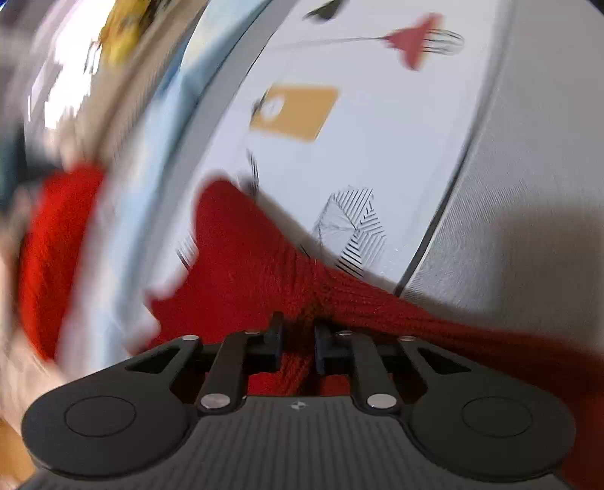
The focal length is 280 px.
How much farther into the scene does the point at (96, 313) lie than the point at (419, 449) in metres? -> 0.561 m
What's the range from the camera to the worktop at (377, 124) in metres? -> 0.189 m
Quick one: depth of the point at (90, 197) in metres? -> 0.535 m
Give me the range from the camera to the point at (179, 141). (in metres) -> 0.448 m
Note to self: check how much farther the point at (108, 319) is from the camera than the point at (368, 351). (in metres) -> 0.438 m
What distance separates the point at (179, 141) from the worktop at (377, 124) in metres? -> 0.390 m
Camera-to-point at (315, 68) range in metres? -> 0.250 m
